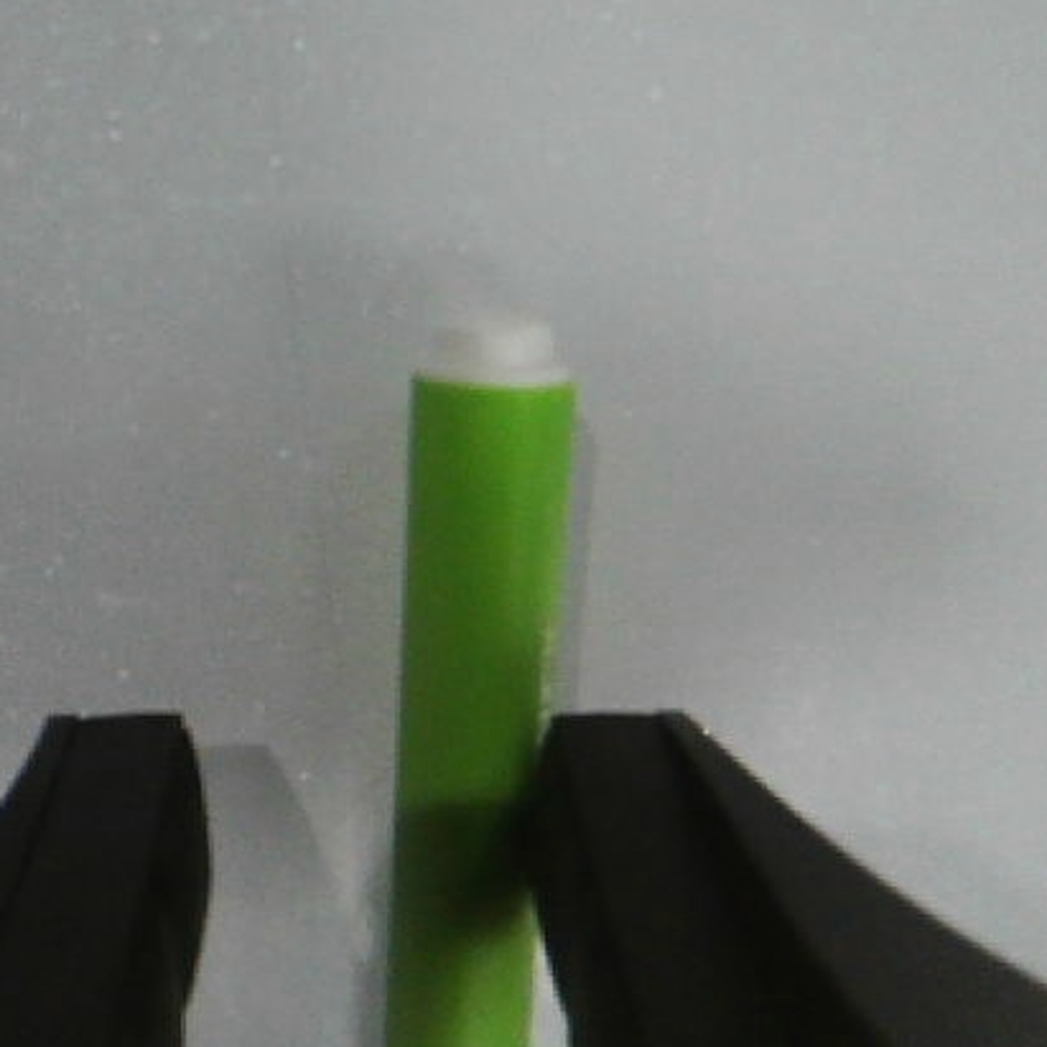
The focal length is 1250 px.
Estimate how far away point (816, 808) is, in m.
0.138
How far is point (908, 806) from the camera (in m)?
0.138
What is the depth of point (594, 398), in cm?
13.2
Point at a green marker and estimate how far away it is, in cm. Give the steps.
Position in the image: (490, 426)
Edges: (401, 714), (541, 720)
Span in the image = √((541 − 401)² + (720 − 714)²) = 140 px
Real span ≈ 1.3 cm
Distance from the camera = focal length × real span / span in the image = 1250 × 1.3 / 140 = 11.6 cm
